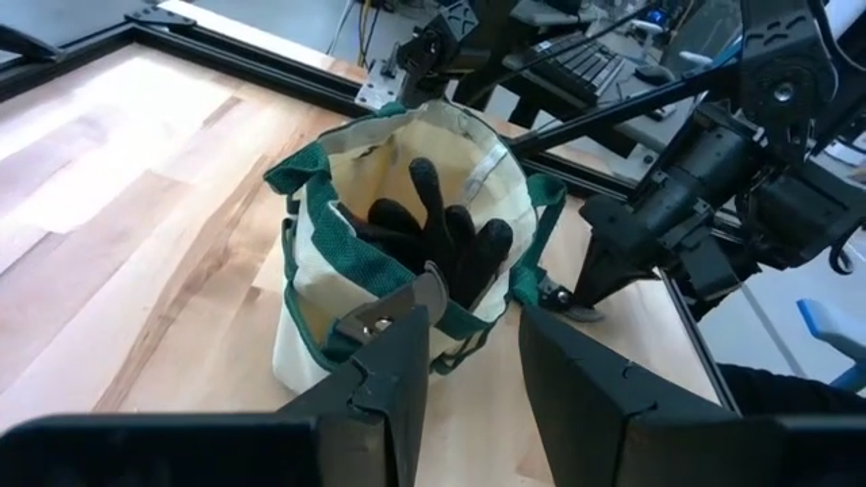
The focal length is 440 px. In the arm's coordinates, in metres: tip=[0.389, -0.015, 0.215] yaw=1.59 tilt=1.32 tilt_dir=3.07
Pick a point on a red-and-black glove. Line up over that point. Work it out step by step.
Red-and-black glove: pixel (436, 233)
Where the gripper would land: below the picture
Error right in the picture ≈ 0.011 m
Error up in the picture ≈ 0.134 m
Picture right, in the arm's axes = (cos(yaw), sin(yaw)) = (cos(1.59), sin(1.59)) = (-0.019, 1.000)
Picture up, in the arm's axes = (-sin(yaw), cos(yaw)) = (-1.000, -0.019)
Move = error right × picture right + error up × picture up = 0.011 × (-0.019, 1.000) + 0.134 × (-1.000, -0.019) = (-0.134, 0.008) m
New position = tip + move = (0.389, -0.015) + (-0.134, 0.008) = (0.255, -0.007) m
Distance to move = √((-0.134)² + 0.008²) = 0.134 m
Lined up before moving (within 0.02 m)? 0.134 ≥ 0.02, so no
